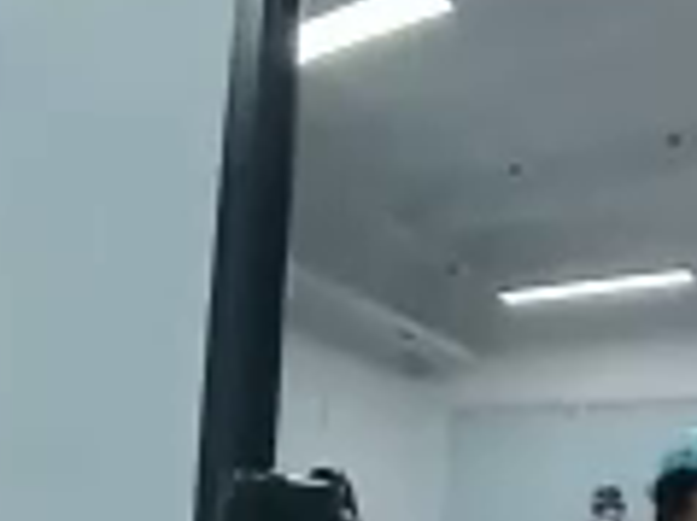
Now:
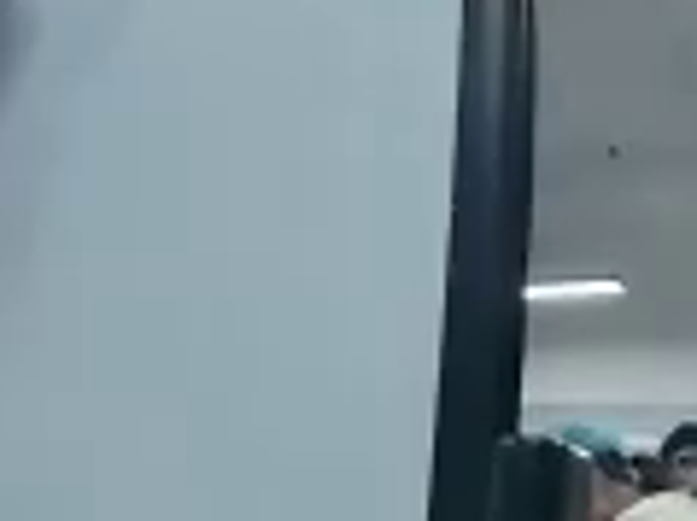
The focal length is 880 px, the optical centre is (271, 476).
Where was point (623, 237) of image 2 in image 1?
[690, 226]
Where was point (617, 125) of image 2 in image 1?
[681, 113]
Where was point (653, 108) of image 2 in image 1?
out of view
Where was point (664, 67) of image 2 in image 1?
out of view
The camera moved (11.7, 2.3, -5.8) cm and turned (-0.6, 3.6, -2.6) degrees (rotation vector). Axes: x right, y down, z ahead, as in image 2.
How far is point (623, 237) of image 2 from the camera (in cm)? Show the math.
Same point in image 1: (690, 226)
Lens distortion: too large to triangulate
Estimated depth: about 527.3 cm
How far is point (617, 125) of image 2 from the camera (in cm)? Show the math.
Same point in image 1: (681, 113)
Lens distortion: too large to triangulate
Estimated depth: about 439.6 cm
